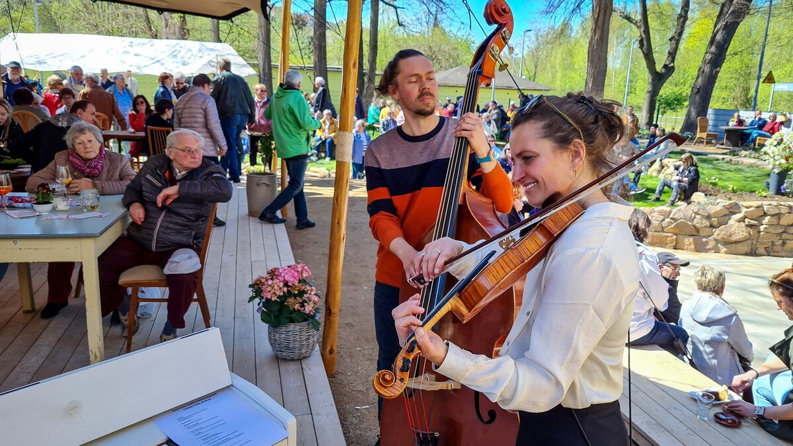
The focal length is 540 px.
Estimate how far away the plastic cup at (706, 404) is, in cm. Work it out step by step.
Edges: (707, 392), (699, 418)
Real size ≈ 13.4 cm
Size in pixels = sqrt((707 - 699)^2 + (418 - 392)^2) = 27 px
Distance = focal length * real size / size in pixels = 540 * 13.4 / 27 = 268.0 cm
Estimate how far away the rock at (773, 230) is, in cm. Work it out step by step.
Edges: (759, 228), (784, 229)
Real size ≈ 40.2 cm
Size in pixels = sqrt((784 - 759)^2 + (229 - 228)^2) = 25 px
Distance = focal length * real size / size in pixels = 540 * 40.2 / 25 = 868.3 cm
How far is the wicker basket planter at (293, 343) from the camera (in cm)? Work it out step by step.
Edges: (267, 339), (319, 339)
Real size ≈ 28.2 cm
Size in pixels = 319 - 267 = 52 px
Distance = focal length * real size / size in pixels = 540 * 28.2 / 52 = 292.8 cm
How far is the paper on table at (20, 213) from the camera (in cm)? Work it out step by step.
Edges: (7, 214), (37, 211)
Real size ≈ 15.4 cm
Size in pixels = sqrt((37 - 7)^2 + (214 - 211)^2) = 30 px
Distance = focal length * real size / size in pixels = 540 * 15.4 / 30 = 277.2 cm
